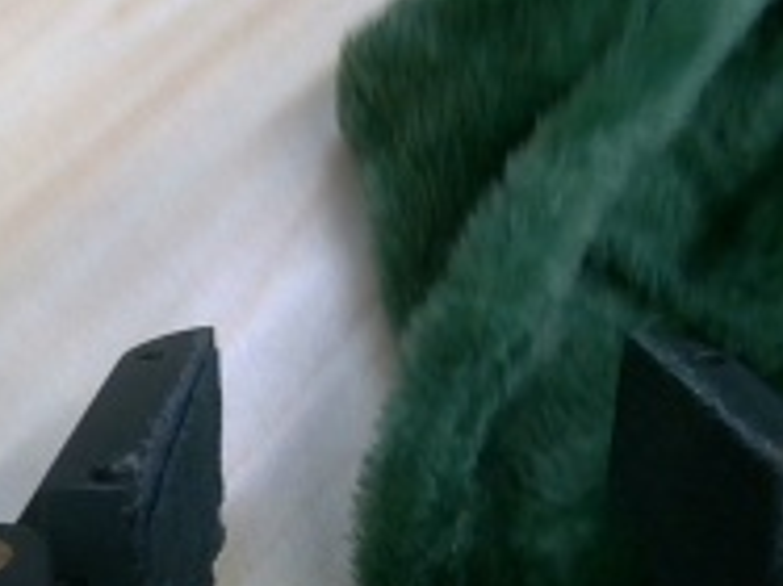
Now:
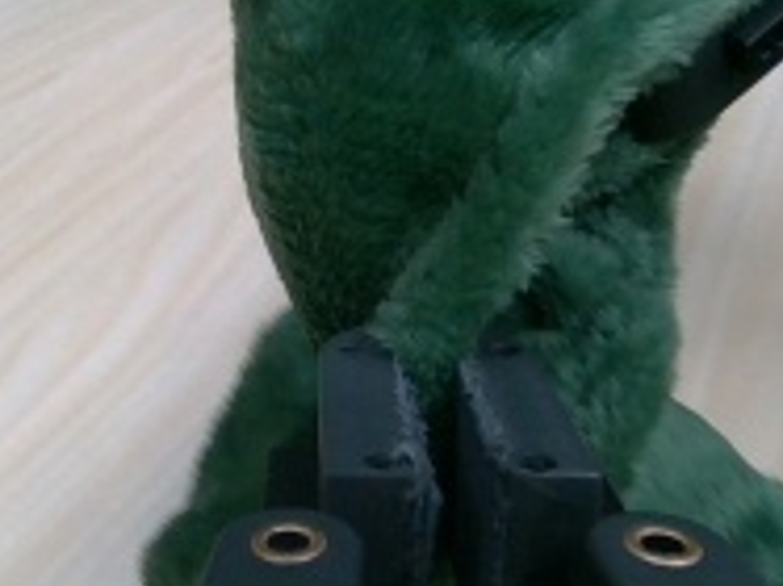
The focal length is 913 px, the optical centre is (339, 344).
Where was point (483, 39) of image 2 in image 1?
moved
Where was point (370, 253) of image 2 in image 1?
moved
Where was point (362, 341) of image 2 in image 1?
moved
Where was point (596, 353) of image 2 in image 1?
moved
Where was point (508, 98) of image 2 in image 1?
moved
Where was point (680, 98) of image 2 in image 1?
moved
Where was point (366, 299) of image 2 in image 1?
moved
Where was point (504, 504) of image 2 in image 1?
on the gripper
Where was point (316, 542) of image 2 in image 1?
on the gripper
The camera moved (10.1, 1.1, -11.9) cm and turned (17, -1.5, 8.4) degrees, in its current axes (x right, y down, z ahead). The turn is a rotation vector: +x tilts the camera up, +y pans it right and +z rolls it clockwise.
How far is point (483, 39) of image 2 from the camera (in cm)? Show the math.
In image 1: it moved, so can't triangulate
Depth by eye ≈ 9.8 cm
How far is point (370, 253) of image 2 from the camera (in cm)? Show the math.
In image 1: it moved, so can't triangulate
Depth by eye ≈ 11.8 cm
